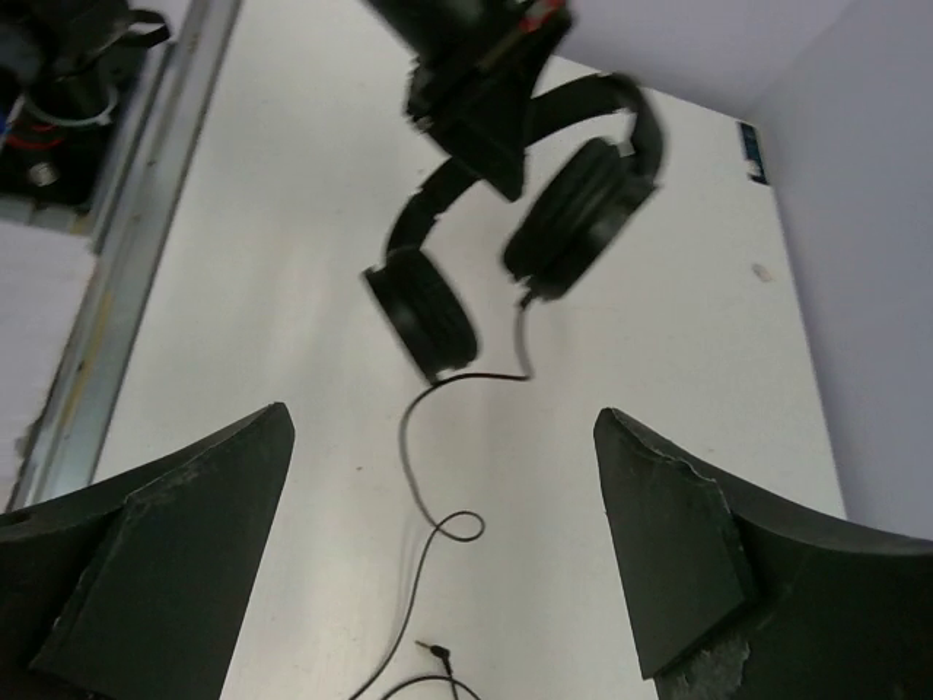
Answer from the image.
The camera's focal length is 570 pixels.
Prompt: Which of the earcup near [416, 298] or the headphones sits with a smaller gap to the image's upper border?
Response: the headphones

Prompt: After rotating the picture a whole turn, is the headphones on the left or right of the earcup?
Response: right

Prompt: Imagine showing someone this image flipped left-to-right; which object would they see farther left, the headphones or the earcup?
Response: the headphones

